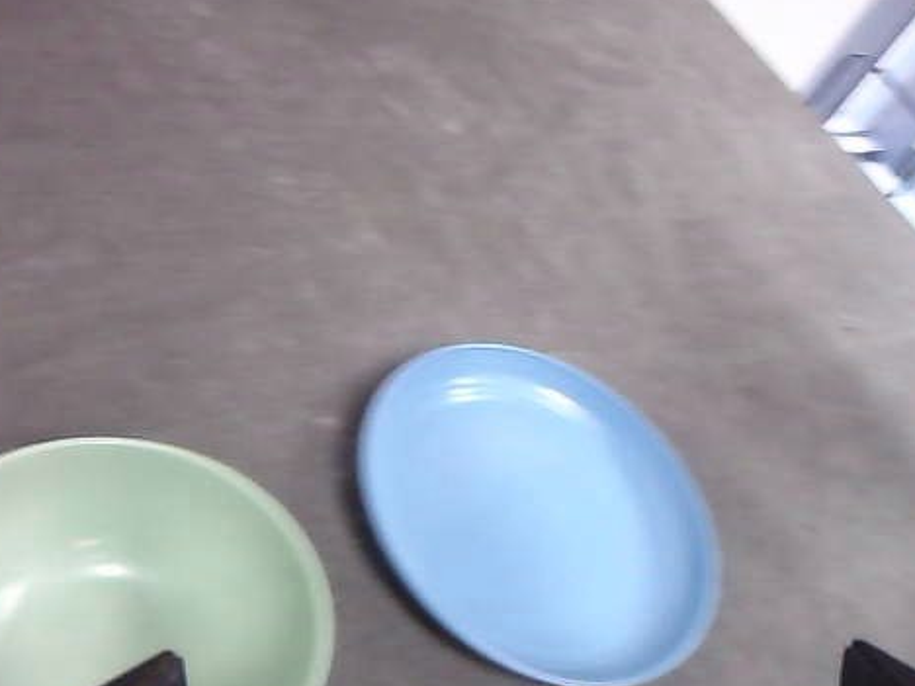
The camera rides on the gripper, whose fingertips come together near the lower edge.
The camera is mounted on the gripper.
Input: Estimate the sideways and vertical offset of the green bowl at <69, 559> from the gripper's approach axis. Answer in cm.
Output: Go 17.1 centimeters left and 8.4 centimeters down.
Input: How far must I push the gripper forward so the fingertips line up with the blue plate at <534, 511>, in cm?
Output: That'd be 32.5 centimeters.
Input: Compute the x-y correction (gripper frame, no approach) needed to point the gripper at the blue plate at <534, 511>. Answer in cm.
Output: Shift 0.8 centimeters right and 11.9 centimeters down.
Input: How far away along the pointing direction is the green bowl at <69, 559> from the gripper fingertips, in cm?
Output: Close to 20.0 centimeters.
